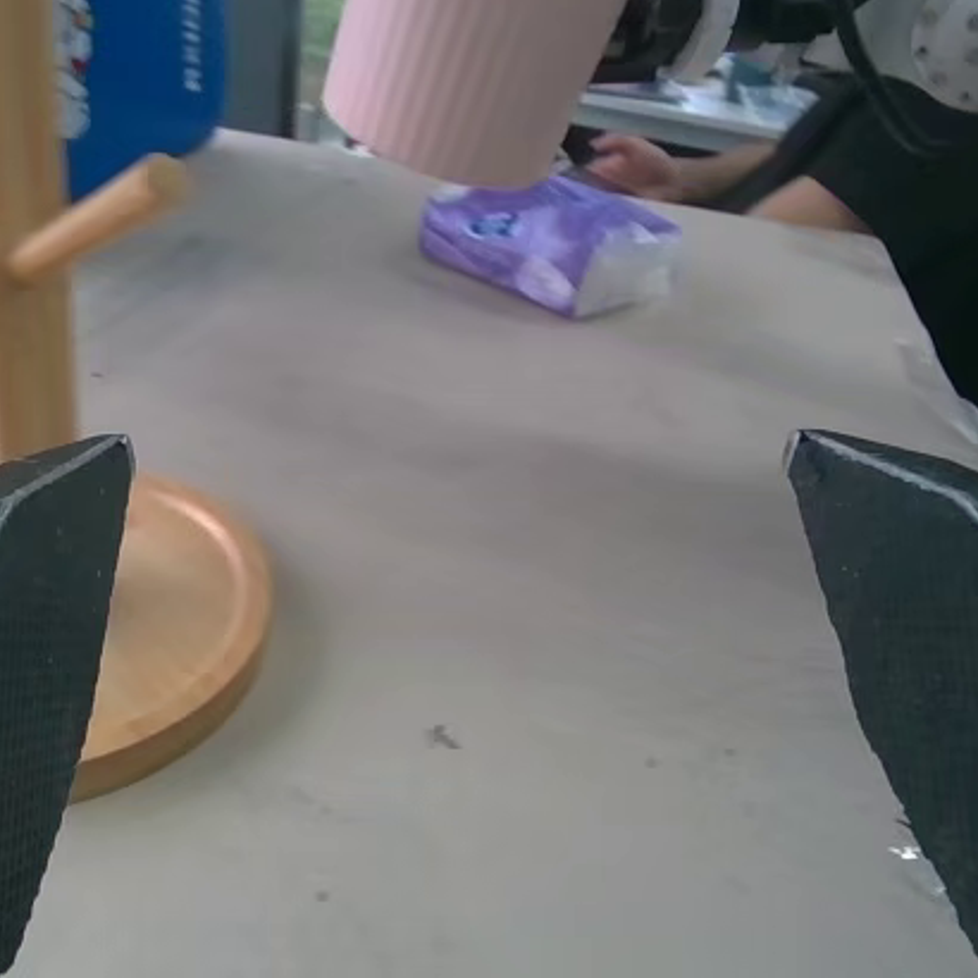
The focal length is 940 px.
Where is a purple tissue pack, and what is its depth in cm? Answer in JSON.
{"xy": [545, 244], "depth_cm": 49.5}
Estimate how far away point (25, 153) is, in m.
0.190
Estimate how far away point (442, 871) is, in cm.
20.1
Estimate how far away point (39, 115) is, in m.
0.191
